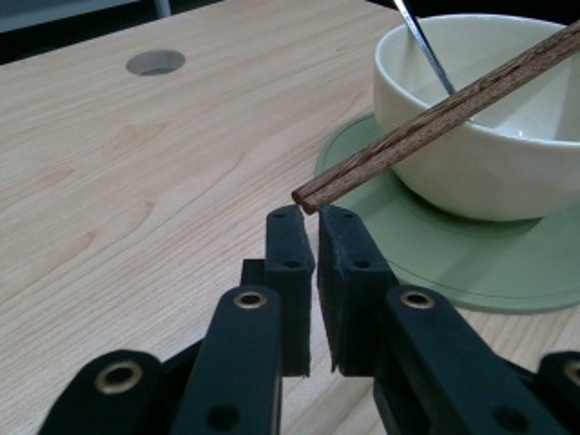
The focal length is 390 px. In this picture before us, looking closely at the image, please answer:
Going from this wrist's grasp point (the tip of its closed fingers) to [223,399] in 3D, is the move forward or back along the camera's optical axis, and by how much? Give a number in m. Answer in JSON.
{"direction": "back", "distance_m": 0.064}

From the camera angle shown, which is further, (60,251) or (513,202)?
(60,251)

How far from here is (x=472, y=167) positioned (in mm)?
156

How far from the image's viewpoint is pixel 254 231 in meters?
0.199

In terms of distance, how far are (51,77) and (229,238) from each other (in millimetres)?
234

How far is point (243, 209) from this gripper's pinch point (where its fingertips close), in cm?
10.1

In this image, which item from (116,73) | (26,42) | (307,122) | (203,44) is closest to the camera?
(307,122)

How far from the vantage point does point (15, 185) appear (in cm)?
21.9

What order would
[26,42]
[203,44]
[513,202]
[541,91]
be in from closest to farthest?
[513,202] < [541,91] < [203,44] < [26,42]

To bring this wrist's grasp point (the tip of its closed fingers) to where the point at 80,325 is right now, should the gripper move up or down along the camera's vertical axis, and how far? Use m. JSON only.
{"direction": "down", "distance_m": 0.038}

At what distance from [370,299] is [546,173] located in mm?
109

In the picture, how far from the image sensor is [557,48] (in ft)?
0.563

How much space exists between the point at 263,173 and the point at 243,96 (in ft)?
0.292

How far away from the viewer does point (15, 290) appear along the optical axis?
0.170 meters

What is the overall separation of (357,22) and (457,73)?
199mm

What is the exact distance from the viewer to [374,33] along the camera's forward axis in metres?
0.376

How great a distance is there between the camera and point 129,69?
31.9cm

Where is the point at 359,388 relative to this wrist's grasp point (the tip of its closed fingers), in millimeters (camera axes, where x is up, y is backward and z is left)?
(-56, -33, -22)

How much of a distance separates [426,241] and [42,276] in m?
0.181

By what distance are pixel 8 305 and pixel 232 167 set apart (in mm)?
132

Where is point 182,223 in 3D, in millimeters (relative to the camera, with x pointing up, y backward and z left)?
(-3, -201, 56)

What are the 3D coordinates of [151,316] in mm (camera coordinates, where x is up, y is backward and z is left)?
(-42, -164, 59)

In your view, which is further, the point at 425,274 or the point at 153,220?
the point at 153,220

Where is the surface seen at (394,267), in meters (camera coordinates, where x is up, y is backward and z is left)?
(-0.023, -0.181, -0.047)

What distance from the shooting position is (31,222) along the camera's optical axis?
19.9 centimetres

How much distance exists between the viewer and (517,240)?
19.4 centimetres

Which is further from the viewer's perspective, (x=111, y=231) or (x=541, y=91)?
(x=541, y=91)
